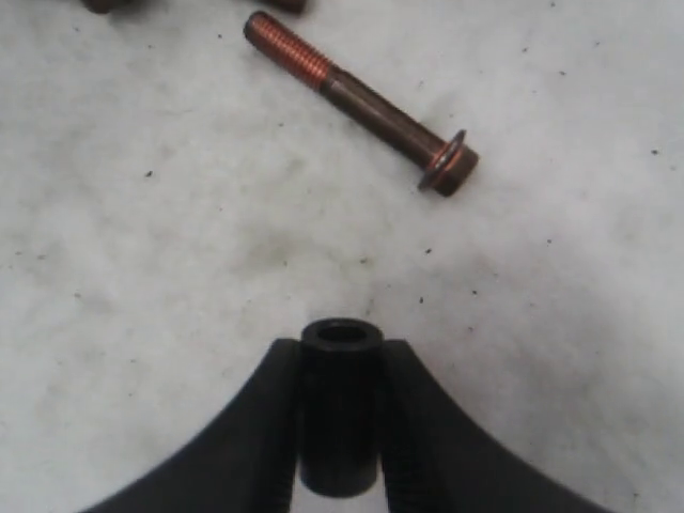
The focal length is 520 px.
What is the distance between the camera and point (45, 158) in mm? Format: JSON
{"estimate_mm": 156}
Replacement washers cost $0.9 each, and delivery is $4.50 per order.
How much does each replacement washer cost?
$0.9 each
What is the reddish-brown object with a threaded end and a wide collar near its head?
It is a metal bolt.
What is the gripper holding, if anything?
It is holding a black cylinder with a hole in its top end.
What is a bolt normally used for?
It is used to fasten parts together.
